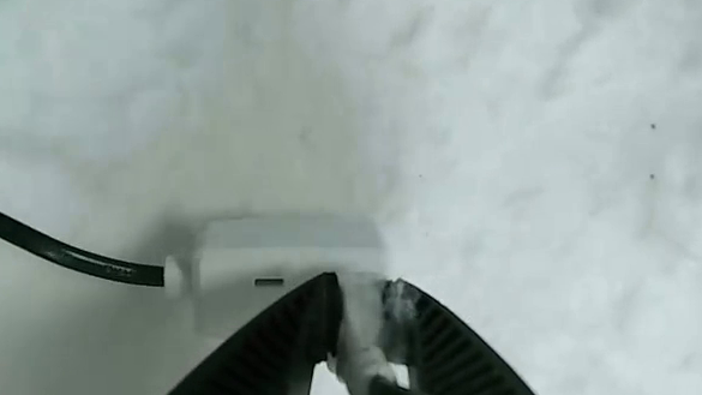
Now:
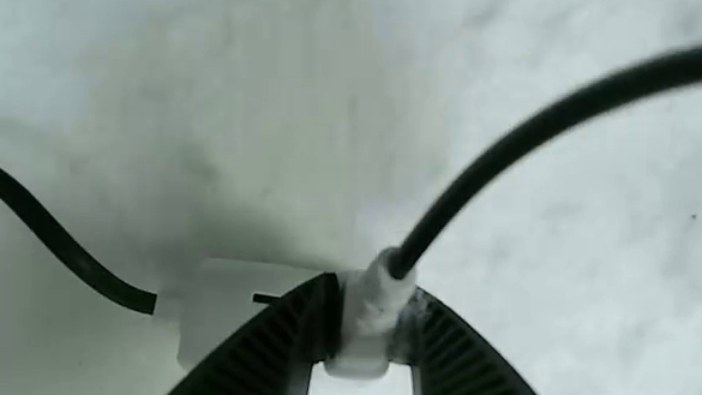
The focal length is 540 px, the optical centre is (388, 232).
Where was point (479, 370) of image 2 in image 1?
on the gripper
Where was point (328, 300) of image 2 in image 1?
on the gripper
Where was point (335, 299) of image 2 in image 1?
on the gripper
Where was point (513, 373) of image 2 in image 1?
on the gripper
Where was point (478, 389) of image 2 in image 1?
on the gripper
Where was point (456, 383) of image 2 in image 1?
on the gripper
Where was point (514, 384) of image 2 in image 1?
on the gripper
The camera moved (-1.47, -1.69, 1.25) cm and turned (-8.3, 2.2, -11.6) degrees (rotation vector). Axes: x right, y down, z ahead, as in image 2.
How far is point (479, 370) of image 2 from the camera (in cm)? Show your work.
In image 1: it moves with the camera, so can't triangulate
Estimated depth: about 10.2 cm
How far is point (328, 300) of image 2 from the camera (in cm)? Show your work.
In image 1: it moves with the camera, so can't triangulate
Estimated depth: about 12.6 cm
